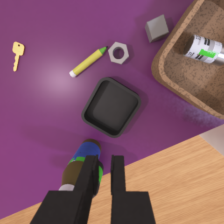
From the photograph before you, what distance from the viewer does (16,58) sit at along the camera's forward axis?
27.6 cm

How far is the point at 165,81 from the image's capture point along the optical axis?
0.657ft

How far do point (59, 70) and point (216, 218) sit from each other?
1.515 m

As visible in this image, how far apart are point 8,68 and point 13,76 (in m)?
0.017

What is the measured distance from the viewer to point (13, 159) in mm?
343

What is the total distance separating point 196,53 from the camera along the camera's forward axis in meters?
0.214

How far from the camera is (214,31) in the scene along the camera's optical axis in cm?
22.7

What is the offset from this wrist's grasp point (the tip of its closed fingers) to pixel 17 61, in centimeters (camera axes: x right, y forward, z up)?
(-17.6, 16.8, 14.1)

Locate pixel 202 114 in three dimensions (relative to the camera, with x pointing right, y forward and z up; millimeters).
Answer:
(180, 268, -5)

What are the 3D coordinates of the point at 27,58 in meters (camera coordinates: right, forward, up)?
(-0.163, 0.276, 0.104)

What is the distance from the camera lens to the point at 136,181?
1.041 meters

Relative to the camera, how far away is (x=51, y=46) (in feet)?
0.872

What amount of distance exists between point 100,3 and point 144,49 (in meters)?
0.106

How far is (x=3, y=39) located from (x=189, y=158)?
111.0cm

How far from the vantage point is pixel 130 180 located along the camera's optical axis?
1043mm

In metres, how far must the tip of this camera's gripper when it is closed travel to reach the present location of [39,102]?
0.247

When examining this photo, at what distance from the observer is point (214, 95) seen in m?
0.253

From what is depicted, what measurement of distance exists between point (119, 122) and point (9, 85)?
0.238 meters

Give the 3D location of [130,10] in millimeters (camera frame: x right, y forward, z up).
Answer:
(32, 236, 172)

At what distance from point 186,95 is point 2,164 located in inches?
17.04
